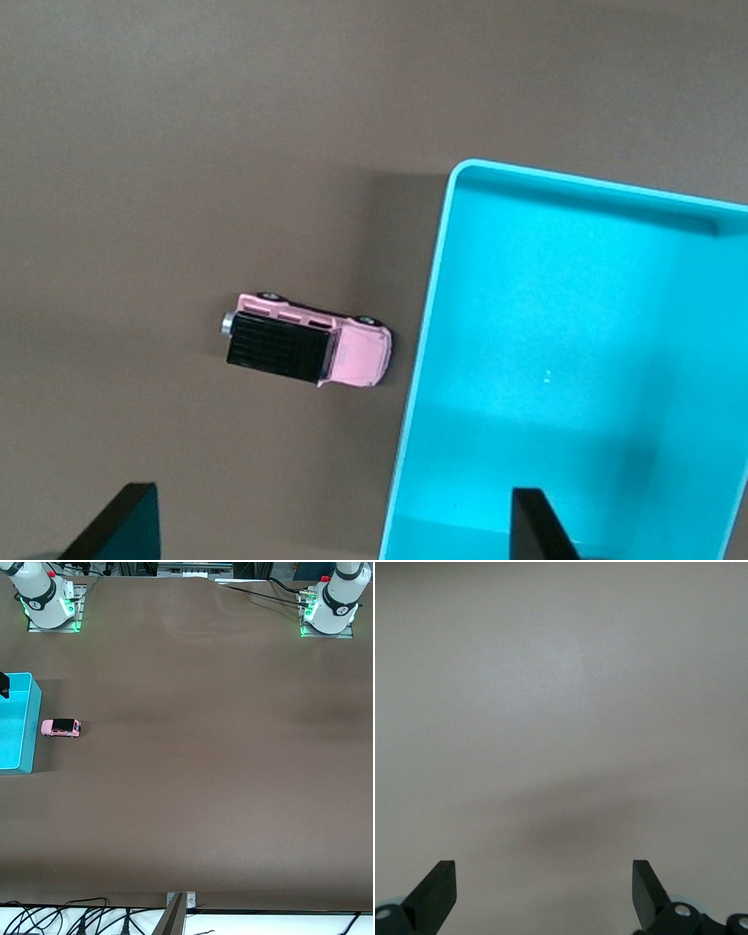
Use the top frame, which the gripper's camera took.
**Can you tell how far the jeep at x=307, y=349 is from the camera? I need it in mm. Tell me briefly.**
About 448 millimetres from the camera.

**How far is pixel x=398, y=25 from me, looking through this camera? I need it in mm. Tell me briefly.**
About 449 millimetres.

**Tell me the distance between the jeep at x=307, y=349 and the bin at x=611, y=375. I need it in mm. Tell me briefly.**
250 millimetres or so.

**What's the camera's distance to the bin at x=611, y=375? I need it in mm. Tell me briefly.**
Looks like 493 millimetres.

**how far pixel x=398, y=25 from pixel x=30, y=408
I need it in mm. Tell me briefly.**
Just about 429 millimetres.

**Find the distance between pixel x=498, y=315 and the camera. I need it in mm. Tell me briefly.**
Depth: 486 millimetres.

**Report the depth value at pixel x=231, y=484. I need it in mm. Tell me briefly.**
Estimated at 513 millimetres.

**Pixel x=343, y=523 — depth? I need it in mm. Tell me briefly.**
The camera is 518 millimetres from pixel x=343, y=523.

